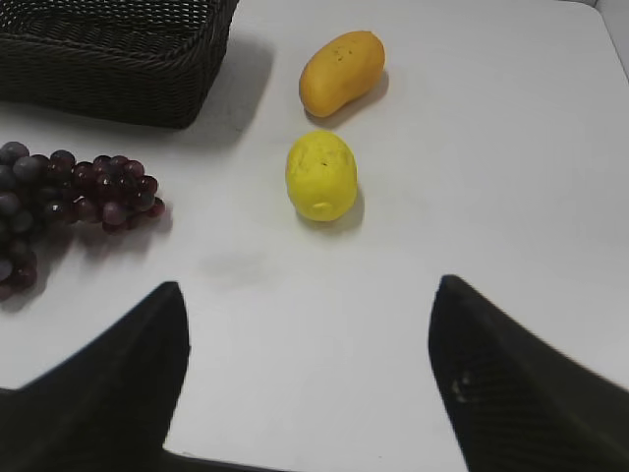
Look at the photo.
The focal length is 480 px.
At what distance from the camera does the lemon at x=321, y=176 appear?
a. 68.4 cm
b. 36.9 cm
b.
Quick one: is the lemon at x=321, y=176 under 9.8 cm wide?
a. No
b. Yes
b.
